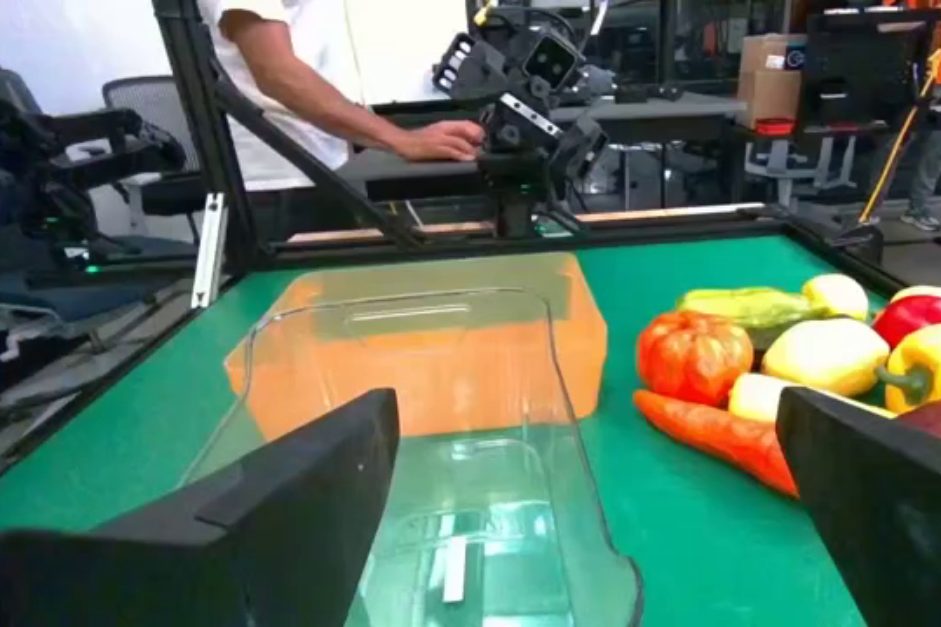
If the red vegetable located at x=915, y=312 were shoved to the right across the picture, would it head toward the edge or the middle?
The edge.
Is the orange-red tomato located at x=692, y=347 closer to the image's left edge than to its right edge?
No.
For someone standing behind the camera and looking the same way, is the red vegetable located at x=915, y=312 to their left or right?
Right.
